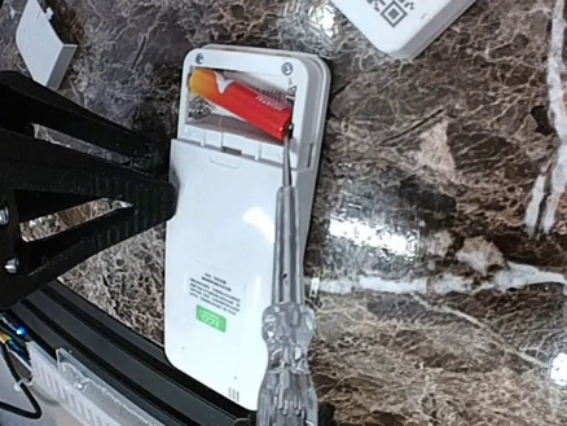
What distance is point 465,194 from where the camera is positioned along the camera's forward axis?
124 mm

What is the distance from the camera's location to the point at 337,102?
139 mm

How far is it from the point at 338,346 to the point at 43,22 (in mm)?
220

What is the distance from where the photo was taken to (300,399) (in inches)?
3.41

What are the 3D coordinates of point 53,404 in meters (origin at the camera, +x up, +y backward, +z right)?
(-0.165, -0.323, -0.198)

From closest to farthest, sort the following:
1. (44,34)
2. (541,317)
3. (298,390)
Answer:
(298,390), (541,317), (44,34)

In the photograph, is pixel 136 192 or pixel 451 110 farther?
pixel 136 192

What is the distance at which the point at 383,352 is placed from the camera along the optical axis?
15.0 centimetres

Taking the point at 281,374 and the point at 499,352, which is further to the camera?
the point at 499,352

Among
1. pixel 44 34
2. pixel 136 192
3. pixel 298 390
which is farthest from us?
pixel 44 34

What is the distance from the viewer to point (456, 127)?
121mm

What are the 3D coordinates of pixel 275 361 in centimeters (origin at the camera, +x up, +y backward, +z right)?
(-3.2, -9.2, -0.2)

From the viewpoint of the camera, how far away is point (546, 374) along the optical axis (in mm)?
120

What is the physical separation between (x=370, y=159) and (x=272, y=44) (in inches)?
2.07

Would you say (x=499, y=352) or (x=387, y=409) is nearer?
(x=499, y=352)

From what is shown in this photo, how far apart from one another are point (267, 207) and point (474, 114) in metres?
0.07

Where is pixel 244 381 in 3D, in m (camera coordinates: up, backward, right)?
(-0.066, -0.166, -0.016)

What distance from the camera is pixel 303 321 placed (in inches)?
3.84

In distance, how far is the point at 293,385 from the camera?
0.09 meters

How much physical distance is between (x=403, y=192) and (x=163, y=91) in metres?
0.11

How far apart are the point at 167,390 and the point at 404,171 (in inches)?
6.82

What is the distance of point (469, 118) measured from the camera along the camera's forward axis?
11.8cm

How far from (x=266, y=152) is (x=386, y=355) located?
8.2cm
